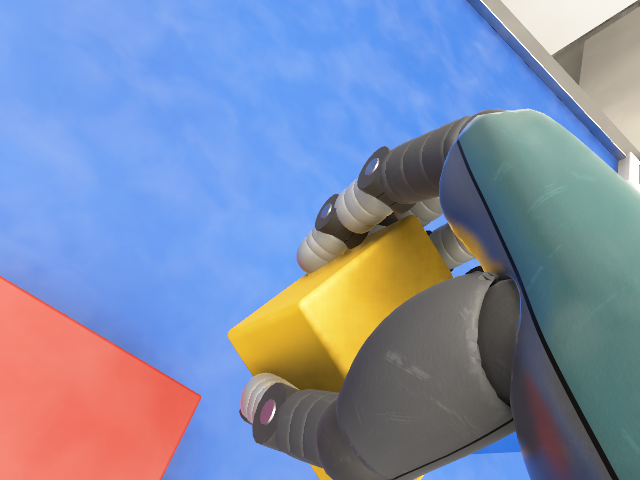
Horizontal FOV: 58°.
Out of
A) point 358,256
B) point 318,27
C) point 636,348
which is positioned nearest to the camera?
point 636,348

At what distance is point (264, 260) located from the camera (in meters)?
0.438

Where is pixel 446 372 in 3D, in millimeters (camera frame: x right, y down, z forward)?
(21, 22, 97)

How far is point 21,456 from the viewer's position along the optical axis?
0.824ft

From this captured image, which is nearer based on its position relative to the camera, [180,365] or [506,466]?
[180,365]

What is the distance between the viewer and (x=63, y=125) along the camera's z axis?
0.381 meters

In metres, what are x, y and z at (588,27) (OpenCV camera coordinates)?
(0.876, -0.693, 1.895)

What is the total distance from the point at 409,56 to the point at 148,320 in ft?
1.371

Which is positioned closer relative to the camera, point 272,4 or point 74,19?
point 74,19

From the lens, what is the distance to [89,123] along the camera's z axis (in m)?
0.392

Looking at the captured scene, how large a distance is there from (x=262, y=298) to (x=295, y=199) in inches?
3.66

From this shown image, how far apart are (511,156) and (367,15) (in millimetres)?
545

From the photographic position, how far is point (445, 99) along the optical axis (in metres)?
0.647

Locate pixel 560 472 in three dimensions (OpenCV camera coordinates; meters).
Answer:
(0.032, 0.031, 0.077)

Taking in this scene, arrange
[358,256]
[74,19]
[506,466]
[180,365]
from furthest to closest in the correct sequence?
1. [506,466]
2. [74,19]
3. [180,365]
4. [358,256]

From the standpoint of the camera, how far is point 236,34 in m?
0.496

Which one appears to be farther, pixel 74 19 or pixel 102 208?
pixel 74 19

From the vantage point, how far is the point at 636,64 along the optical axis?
213.8 centimetres

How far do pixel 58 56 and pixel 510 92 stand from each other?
1.787 feet

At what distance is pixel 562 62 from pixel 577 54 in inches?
3.06

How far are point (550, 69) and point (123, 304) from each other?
667 millimetres

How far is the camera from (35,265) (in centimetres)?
34.3

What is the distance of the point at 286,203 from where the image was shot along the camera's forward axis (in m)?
0.468
